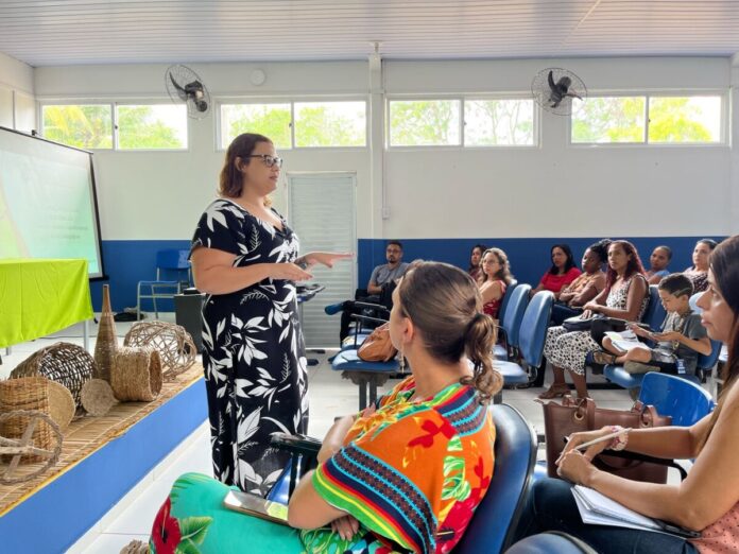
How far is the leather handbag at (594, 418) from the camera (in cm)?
156.0
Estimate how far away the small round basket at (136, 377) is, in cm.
278.9
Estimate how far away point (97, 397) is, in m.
2.678
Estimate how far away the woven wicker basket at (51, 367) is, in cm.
263.7
